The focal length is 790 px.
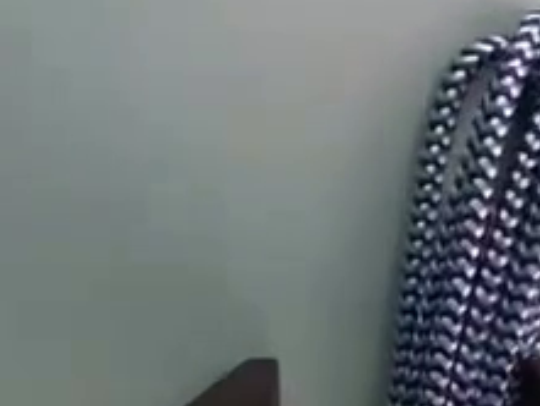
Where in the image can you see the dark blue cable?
[480,331]

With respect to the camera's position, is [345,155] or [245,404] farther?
[345,155]

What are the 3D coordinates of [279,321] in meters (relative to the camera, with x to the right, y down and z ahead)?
(0.002, 0.017, 0.112)

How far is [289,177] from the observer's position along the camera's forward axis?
109 mm

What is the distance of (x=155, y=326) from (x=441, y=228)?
4.0 cm

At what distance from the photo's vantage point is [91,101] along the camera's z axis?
3.99 inches

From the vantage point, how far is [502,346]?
10.3 cm

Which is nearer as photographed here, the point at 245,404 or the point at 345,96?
the point at 245,404

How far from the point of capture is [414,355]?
0.354 ft

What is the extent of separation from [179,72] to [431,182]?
0.036 m

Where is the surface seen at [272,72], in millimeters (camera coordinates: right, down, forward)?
(1, -17, 106)

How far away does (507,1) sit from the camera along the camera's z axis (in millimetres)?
110

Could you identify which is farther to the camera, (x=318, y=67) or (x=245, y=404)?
(x=318, y=67)

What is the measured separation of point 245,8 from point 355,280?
40 mm

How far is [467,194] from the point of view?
0.102m

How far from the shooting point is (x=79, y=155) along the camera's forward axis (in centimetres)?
10.2

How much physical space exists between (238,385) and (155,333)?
0.062 ft

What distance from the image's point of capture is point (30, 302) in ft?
0.339
